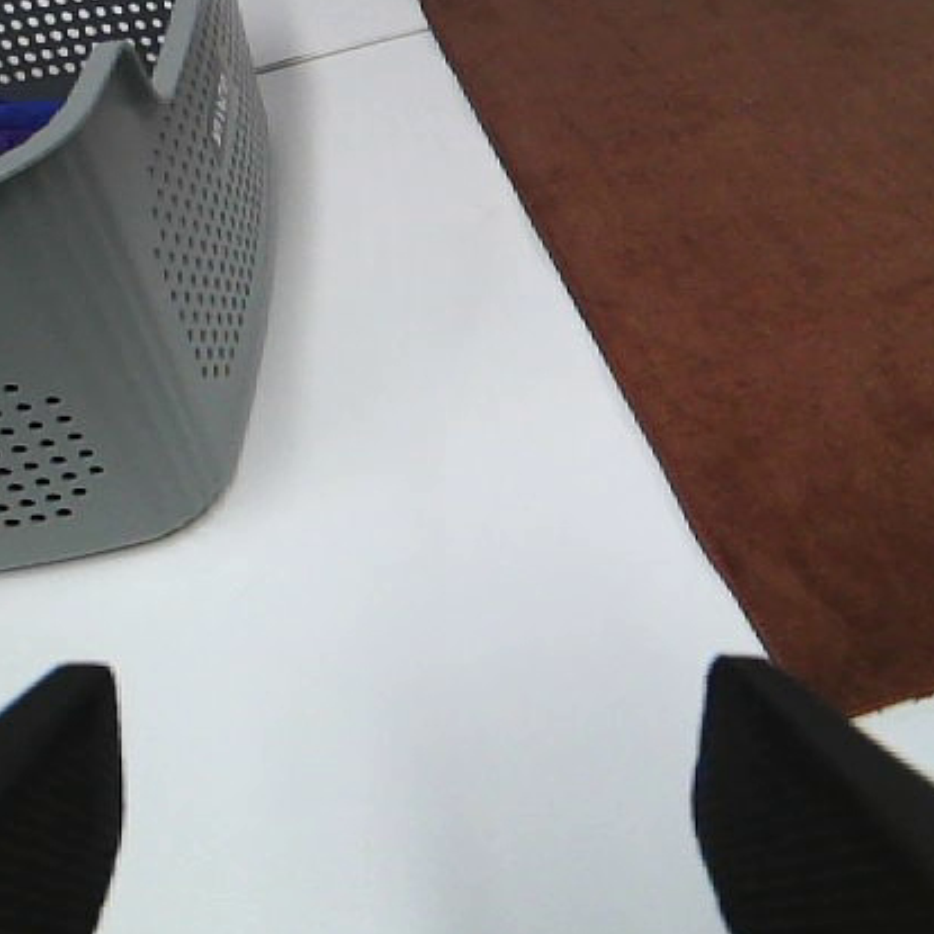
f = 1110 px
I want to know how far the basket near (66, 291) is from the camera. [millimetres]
350
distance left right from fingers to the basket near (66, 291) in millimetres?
left 103
